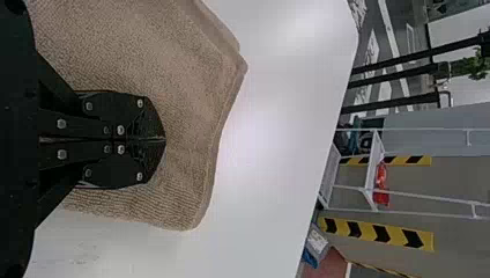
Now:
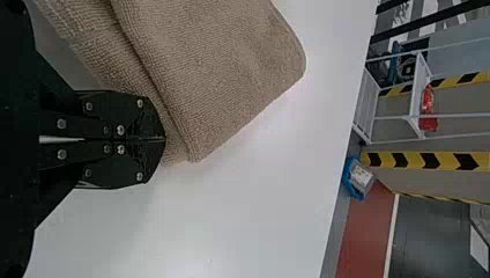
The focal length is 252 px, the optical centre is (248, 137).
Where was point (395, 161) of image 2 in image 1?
[350, 230]
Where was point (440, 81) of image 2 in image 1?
[392, 158]
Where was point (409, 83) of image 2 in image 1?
[366, 156]
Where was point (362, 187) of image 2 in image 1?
[316, 253]
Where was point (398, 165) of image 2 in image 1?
[352, 234]
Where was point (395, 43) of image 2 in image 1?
[356, 117]
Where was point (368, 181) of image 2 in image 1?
[322, 248]
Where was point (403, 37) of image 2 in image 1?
[363, 114]
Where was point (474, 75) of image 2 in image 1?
[419, 158]
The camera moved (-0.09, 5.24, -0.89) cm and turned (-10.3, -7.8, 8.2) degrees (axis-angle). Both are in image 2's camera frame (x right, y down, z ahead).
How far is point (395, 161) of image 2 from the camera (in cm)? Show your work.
Same point in image 1: (350, 230)
Lens distortion: small
Without the rotation = (350, 230) rotated by (10.3, 7.8, -8.2) degrees = (396, 168)
Parallax in y = 168 − 161 = 7 px, too small to triangulate
Estimated depth ≈ 189.9 cm
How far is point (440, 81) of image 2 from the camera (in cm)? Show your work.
Same point in image 1: (392, 158)
Lens distortion: small
Without the rotation = (392, 158) rotated by (10.3, 7.8, -8.2) degrees = (442, 87)
Parallax in y = 87 − 81 = 6 px, too small to triangulate
Estimated depth ≈ 192.4 cm
